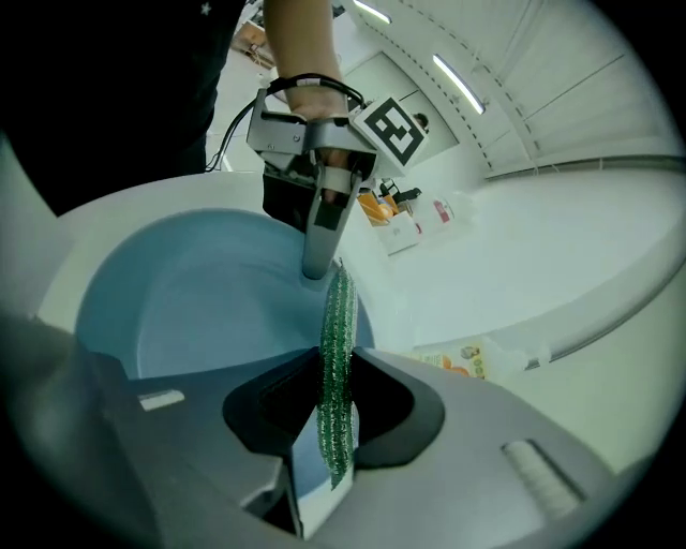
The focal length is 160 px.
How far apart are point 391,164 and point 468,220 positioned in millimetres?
1333

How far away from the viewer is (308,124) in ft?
0.333

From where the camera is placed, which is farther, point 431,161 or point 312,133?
point 431,161

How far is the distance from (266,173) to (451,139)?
4418 millimetres

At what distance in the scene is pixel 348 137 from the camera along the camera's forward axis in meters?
0.100

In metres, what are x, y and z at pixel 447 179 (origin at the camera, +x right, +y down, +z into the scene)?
(2.287, -1.964, 2.903)

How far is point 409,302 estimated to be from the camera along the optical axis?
1.849ft

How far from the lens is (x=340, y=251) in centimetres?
37.2

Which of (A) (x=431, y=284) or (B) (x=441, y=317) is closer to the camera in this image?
(B) (x=441, y=317)

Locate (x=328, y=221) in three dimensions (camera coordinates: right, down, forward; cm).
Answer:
(-1.2, -4.0, 13.2)

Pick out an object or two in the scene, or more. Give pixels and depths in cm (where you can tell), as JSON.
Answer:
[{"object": "scrubber", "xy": [336, 371], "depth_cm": 8.8}, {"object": "plate", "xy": [182, 312]}]

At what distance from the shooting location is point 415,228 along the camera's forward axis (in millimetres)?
1222

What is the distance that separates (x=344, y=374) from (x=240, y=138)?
6.294 feet

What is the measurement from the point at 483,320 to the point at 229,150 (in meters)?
1.854

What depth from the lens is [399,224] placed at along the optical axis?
50.08 inches

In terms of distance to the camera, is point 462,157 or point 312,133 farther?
point 462,157

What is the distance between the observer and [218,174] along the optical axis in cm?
15.8

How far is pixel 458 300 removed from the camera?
439 mm
